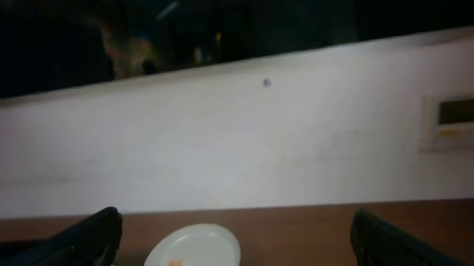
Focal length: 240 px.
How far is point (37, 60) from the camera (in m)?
0.645
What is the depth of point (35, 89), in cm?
66.9
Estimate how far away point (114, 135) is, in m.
0.666
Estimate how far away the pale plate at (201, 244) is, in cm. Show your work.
True size ≈ 17.0 cm
Edge pixels: (158, 244), (238, 244)
Size in pixels = 238 − 158 = 80 px
Distance = focal length × true size ÷ size in pixels = 240 × 17.0 ÷ 80 = 51.0 cm
